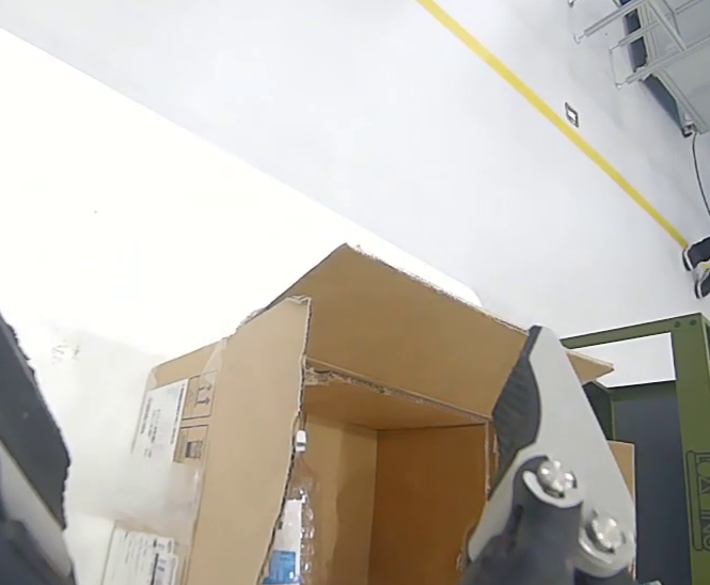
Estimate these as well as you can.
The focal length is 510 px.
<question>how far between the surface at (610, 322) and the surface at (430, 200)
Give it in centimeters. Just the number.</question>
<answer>129.1</answer>
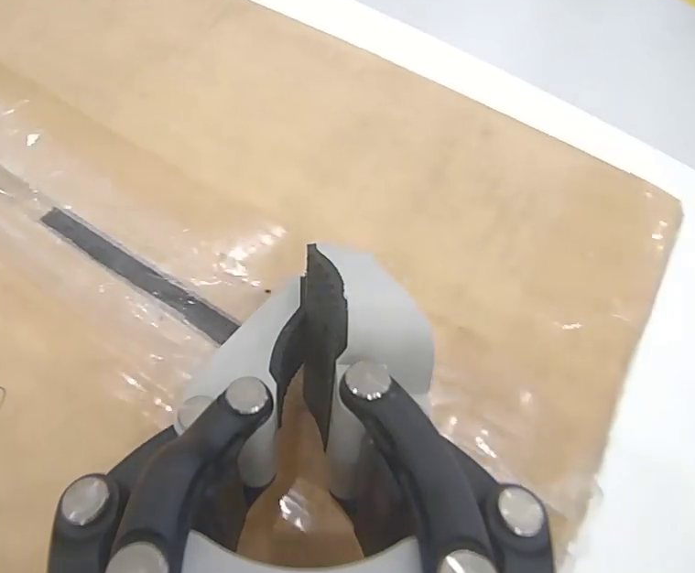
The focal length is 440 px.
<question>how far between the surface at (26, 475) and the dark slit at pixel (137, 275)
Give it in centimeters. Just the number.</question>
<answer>5.9</answer>
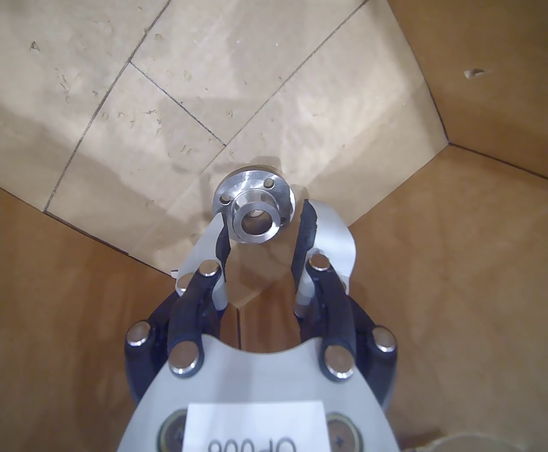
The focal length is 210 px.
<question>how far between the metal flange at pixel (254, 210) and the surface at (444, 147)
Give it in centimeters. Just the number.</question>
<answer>14.2</answer>
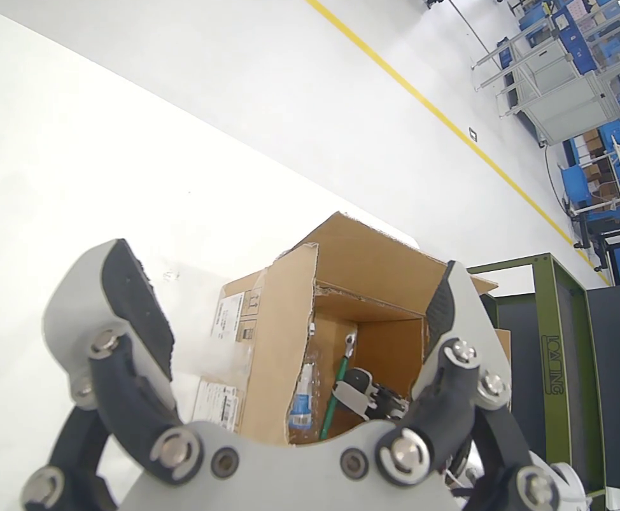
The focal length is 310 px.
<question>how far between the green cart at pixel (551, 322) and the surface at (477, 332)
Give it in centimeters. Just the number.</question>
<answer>100.9</answer>
